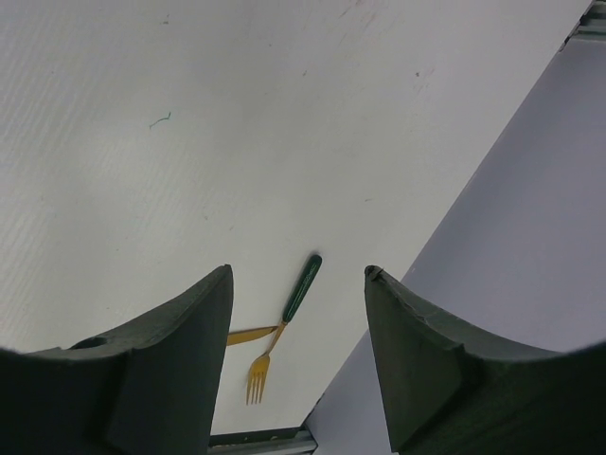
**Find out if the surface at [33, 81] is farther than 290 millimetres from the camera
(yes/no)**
No.

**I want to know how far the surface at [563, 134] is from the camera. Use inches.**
About 19.1 inches.

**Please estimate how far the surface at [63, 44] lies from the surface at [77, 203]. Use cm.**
About 9.5 centimetres.

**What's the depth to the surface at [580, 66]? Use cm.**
About 49.0 centimetres.

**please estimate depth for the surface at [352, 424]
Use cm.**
About 57.7 centimetres.

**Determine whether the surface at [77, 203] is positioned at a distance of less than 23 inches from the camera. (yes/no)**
Yes.

